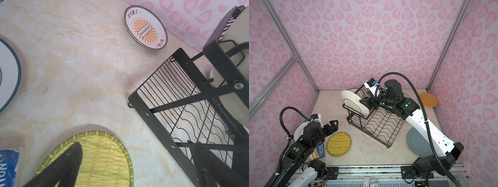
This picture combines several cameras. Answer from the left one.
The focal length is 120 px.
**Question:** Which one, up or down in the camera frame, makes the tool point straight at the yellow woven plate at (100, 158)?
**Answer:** down

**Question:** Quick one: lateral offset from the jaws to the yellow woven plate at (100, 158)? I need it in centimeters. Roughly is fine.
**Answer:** left: 7 centimeters

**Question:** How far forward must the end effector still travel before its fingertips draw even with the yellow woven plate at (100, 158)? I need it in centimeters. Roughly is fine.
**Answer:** 9 centimeters

